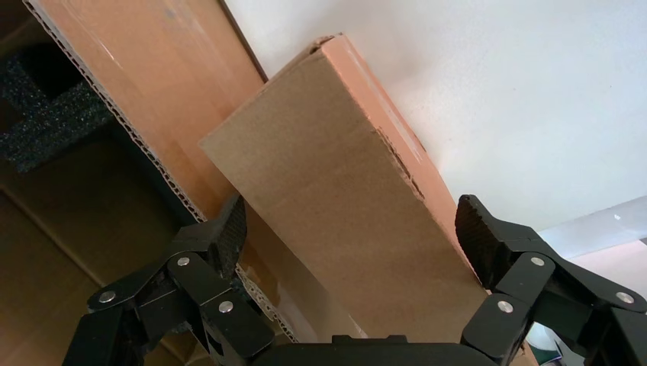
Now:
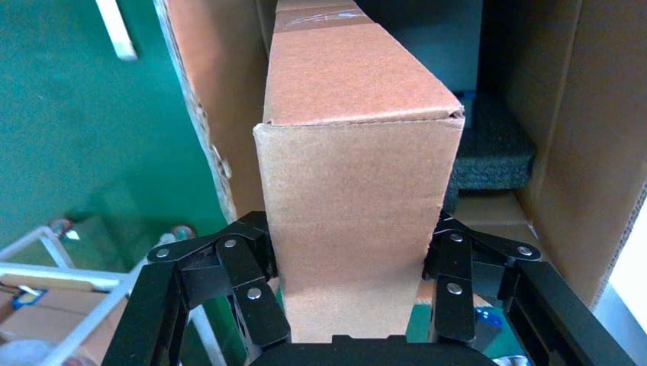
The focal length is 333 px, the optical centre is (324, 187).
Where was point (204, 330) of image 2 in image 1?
out of view
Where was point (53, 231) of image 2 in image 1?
out of view
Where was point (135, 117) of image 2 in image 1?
hidden
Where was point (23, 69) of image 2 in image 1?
out of view
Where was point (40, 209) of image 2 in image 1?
out of view
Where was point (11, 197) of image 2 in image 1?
out of view
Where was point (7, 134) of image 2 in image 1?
out of view
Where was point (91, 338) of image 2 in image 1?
out of view
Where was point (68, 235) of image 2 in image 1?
out of view
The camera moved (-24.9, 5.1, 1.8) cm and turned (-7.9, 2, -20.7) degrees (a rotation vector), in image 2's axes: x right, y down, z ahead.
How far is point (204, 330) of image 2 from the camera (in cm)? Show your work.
Match in image 1: out of view, so can't triangulate
Depth: about 146.3 cm
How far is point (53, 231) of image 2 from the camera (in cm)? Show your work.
Match in image 1: out of view, so can't triangulate
Depth: about 137.4 cm
